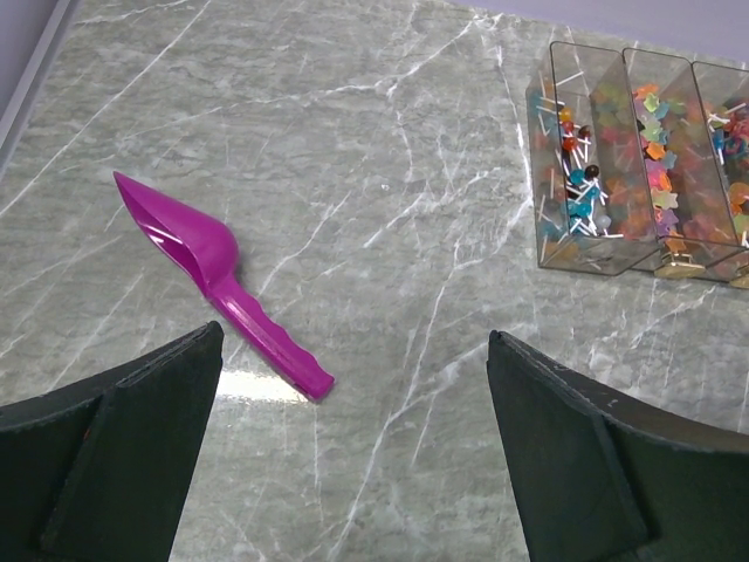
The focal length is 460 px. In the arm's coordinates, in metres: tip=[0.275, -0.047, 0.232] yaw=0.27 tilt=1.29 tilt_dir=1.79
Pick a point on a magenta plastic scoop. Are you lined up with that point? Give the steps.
Magenta plastic scoop: pixel (199, 242)
Where the gripper would land, going straight down: (315, 419)
Error right in the image ≈ -0.094 m
Error up in the image ≈ 0.112 m
Image right, in the arm's axes = (cos(yaw), sin(yaw)) = (cos(0.27), sin(0.27)) = (0.964, 0.267)
Image up, in the arm's axes = (-sin(yaw), cos(yaw)) = (-0.267, 0.964)
Move = error right × image right + error up × image up = -0.094 × (0.964, 0.267) + 0.112 × (-0.267, 0.964) = (-0.121, 0.083) m
Target = tip + move = (0.275, -0.047) + (-0.121, 0.083) = (0.154, 0.036) m
Distance to move = √((-0.121)² + 0.083²) = 0.147 m
Lined up (within 0.02 m)? 0.147 ≥ 0.02, so no
